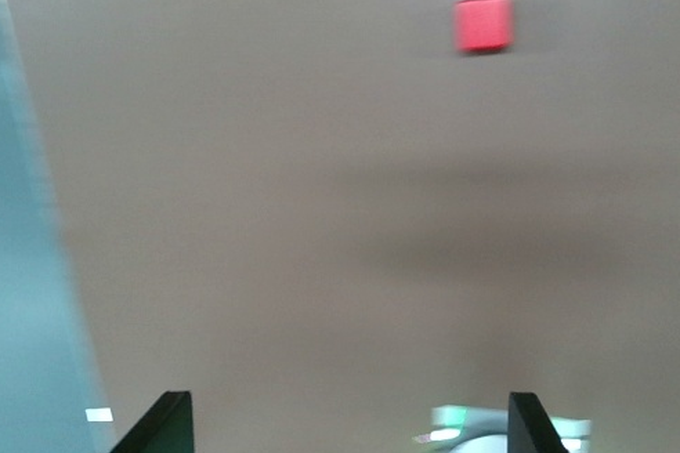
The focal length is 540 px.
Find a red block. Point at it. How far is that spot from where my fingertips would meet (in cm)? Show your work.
Where the fingertips would meet: at (352, 404), depth ≈ 16.4 cm
Red block: at (484, 20), depth ≈ 55.7 cm
Forward = object depth − fingertip depth = 55.7 − 16.4 = 39.3 cm
Right of the fingertips ≈ 11.3 cm
Down from the fingertips ≈ -25.2 cm
Straight-line distance = √(forward² + right² + down²) = √(39.3² + 11.3² + (-25.2)²) = 48.0 cm
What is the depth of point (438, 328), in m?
0.718
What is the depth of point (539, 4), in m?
0.562
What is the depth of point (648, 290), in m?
0.642
